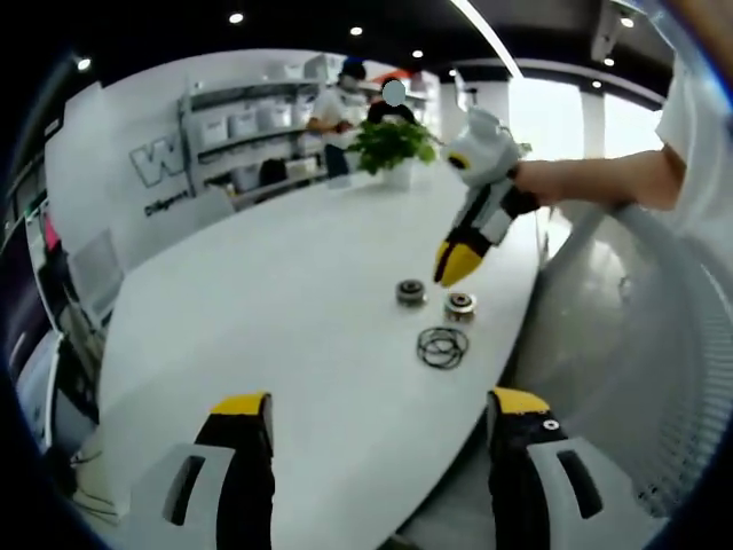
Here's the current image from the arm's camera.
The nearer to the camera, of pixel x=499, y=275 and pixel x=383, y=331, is pixel x=383, y=331.
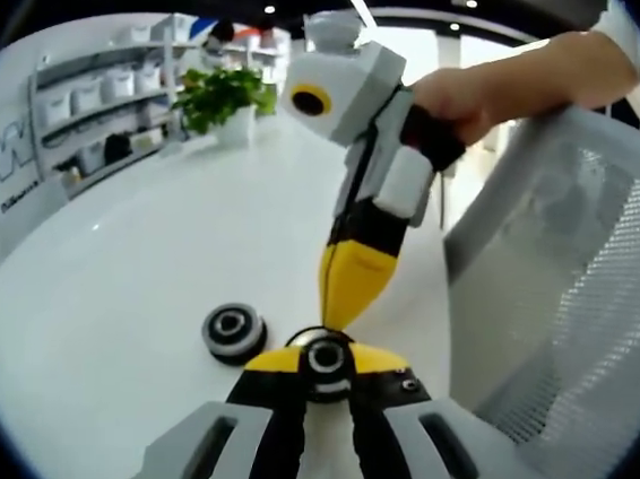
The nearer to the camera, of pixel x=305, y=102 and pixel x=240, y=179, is pixel x=305, y=102.
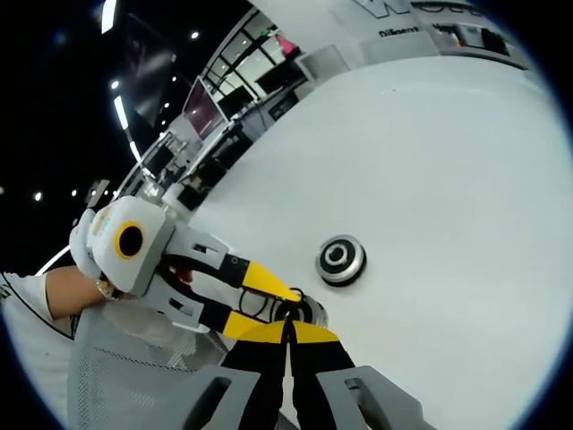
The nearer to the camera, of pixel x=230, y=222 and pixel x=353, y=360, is pixel x=353, y=360.
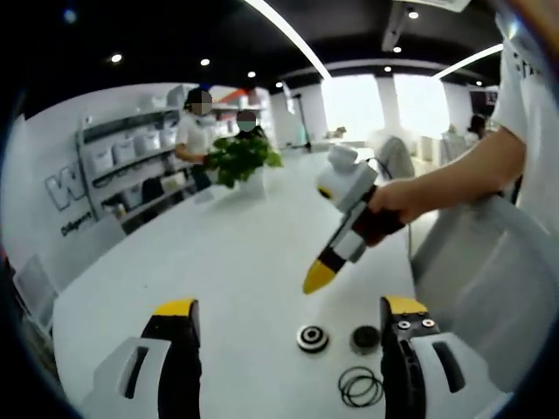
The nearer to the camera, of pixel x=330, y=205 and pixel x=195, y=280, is pixel x=195, y=280.
